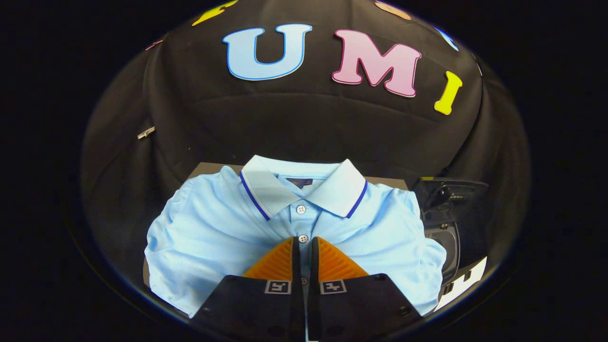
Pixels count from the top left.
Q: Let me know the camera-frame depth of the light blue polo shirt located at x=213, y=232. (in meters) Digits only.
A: 0.142
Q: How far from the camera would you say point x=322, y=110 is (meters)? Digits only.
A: 0.555
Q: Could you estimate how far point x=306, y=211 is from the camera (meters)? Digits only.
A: 0.168
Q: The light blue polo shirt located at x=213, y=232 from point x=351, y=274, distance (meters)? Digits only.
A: 0.148
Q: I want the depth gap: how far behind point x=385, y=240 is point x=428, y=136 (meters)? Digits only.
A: 0.460
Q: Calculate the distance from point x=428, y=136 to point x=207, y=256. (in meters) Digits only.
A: 0.939
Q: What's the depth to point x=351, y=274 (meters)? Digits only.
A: 0.077
